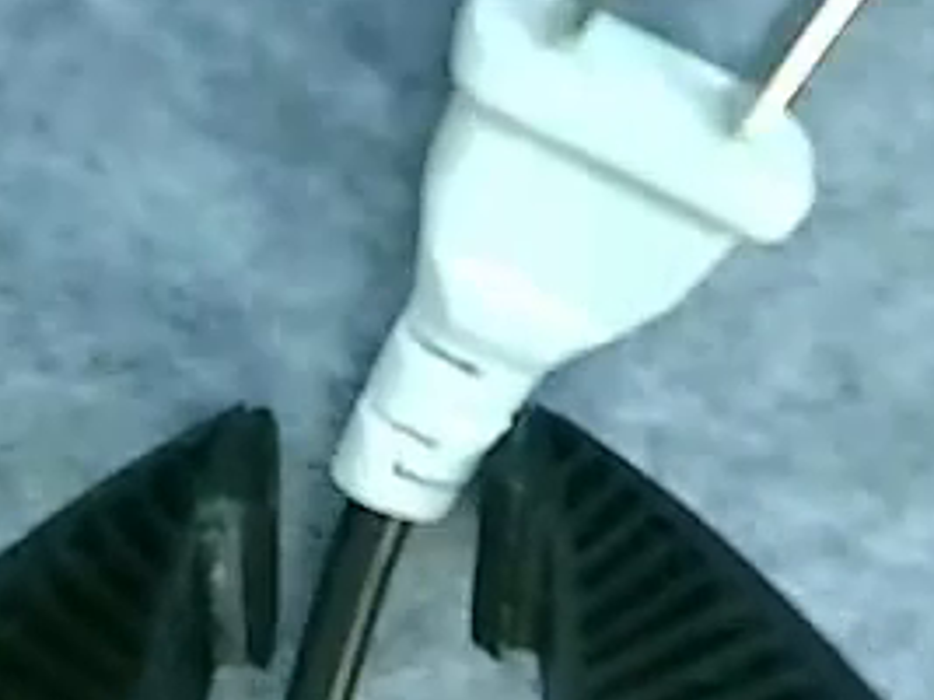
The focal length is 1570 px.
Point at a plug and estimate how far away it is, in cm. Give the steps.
Location: (599, 166)
Edge pixels: (435, 140), (769, 244)
Size in pixels = √((769 − 435)² + (244 − 140)²) = 350 px
Real size ≈ 2.2 cm
Distance from the camera = focal length × real size / size in pixels = 1570 × 2.2 / 350 = 9.9 cm
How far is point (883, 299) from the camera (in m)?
0.112
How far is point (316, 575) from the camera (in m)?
0.125
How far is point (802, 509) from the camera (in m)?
0.122
